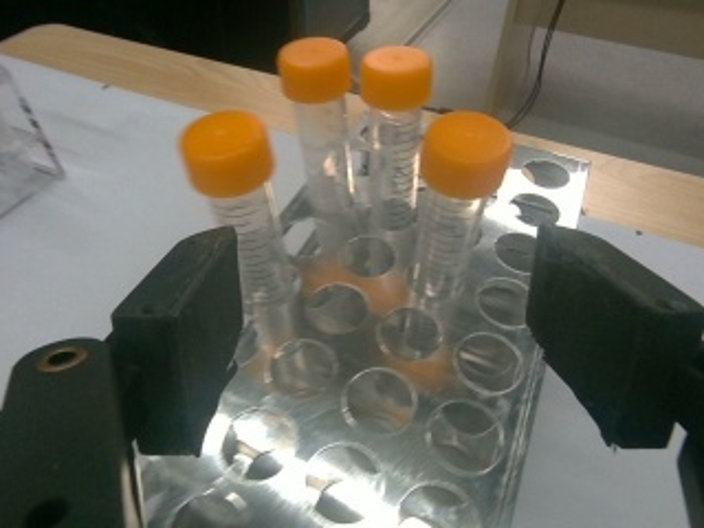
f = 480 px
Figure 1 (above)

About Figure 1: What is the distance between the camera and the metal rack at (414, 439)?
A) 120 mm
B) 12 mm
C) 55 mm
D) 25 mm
A)
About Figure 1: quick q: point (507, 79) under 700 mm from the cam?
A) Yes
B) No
B)
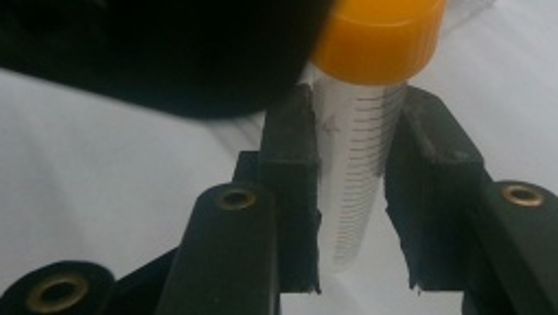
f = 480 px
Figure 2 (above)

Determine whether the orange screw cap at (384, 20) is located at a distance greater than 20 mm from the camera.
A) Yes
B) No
A)
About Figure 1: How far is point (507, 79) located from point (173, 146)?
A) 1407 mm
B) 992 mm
A)
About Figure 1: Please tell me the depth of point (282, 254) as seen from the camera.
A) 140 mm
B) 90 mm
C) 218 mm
A)
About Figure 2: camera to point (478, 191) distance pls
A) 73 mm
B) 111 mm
A)
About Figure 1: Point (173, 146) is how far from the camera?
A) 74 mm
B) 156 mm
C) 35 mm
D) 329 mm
D)
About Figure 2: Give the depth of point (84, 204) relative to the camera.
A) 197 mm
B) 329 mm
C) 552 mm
A)
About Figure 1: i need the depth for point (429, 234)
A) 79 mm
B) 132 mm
B)
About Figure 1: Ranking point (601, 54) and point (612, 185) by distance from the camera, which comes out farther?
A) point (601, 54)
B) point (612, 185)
A)
